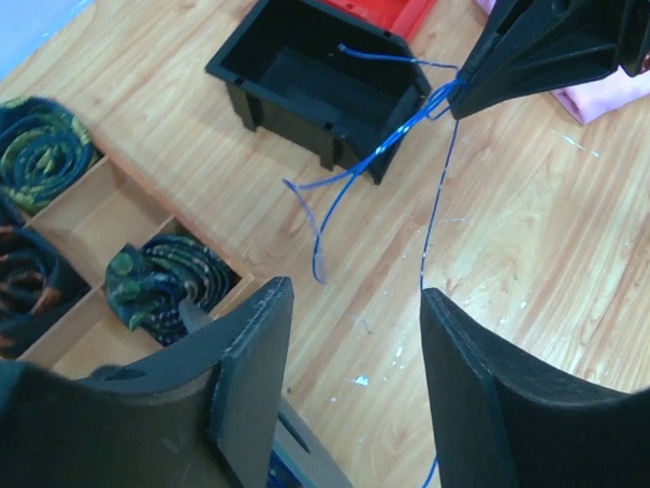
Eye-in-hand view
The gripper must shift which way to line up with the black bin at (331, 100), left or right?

The black bin at (331, 100)? left.

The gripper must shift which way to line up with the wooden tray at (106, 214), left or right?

The wooden tray at (106, 214)? left.

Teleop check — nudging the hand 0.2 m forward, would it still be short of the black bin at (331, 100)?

Yes.

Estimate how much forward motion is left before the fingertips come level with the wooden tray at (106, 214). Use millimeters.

Looks like 208 mm.

